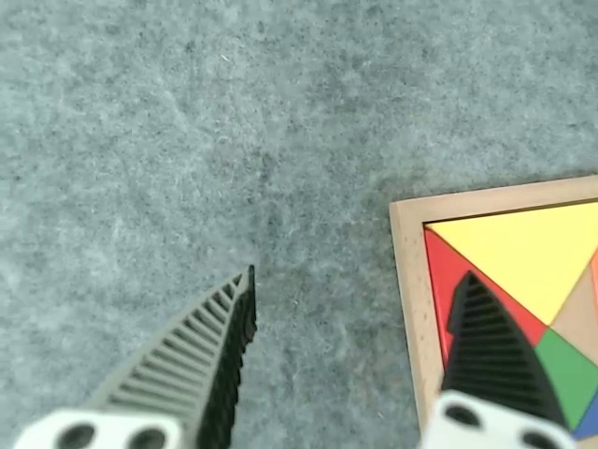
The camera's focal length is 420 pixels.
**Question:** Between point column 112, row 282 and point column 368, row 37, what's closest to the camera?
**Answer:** Point column 112, row 282

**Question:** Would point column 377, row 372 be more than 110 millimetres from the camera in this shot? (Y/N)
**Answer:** Y

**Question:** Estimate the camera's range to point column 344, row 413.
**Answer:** 169 millimetres

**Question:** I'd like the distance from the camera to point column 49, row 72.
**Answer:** 154 millimetres

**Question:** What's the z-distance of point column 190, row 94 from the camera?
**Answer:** 164 millimetres

